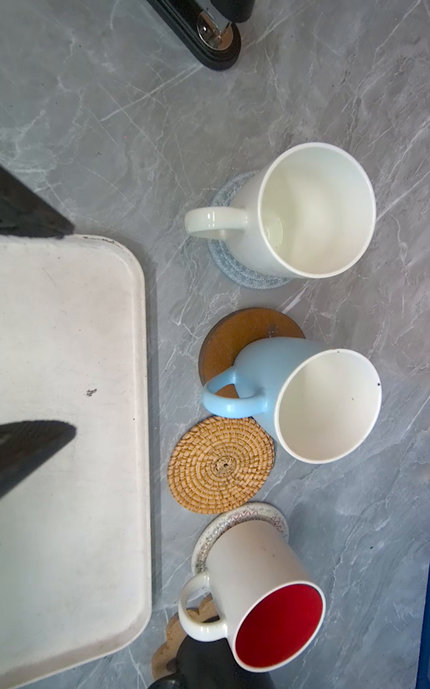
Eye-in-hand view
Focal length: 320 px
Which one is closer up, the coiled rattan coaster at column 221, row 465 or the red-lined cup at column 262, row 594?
the red-lined cup
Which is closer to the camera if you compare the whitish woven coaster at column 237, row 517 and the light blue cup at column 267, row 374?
the light blue cup
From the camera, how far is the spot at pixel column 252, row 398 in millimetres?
213 mm
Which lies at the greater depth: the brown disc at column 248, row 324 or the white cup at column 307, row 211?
the brown disc
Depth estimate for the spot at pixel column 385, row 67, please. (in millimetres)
305 mm
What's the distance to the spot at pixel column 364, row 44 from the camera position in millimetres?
294 mm
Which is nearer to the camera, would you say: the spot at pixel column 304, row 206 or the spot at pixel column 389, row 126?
the spot at pixel column 304, row 206
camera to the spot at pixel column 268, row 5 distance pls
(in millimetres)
262 mm
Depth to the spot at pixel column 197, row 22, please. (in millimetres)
240 mm
